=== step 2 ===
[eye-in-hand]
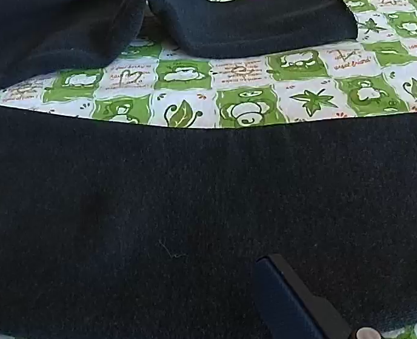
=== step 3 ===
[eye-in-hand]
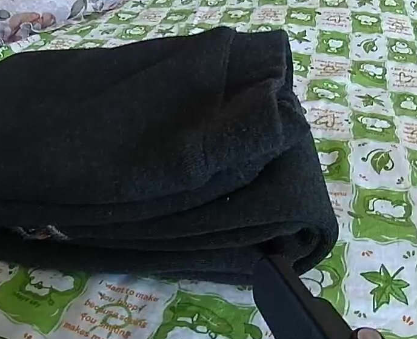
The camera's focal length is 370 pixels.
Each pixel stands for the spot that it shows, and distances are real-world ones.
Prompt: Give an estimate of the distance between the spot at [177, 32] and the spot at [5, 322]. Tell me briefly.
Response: Looks like 36.5 cm.

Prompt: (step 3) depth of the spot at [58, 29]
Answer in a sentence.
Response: It's roughly 46.7 cm from the lens.

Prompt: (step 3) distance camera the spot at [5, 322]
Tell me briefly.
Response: Close to 14.0 cm.

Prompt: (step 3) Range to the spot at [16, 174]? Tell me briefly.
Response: Around 14.9 cm.

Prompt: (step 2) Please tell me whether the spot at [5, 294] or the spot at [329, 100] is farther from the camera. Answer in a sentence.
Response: That's the spot at [329, 100].

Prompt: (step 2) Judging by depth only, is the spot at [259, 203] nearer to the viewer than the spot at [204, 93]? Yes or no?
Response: yes

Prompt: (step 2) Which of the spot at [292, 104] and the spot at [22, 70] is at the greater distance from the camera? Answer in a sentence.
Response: The spot at [22, 70] lies farther out.

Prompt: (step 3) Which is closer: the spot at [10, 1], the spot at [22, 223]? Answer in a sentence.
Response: I'd say the spot at [22, 223].

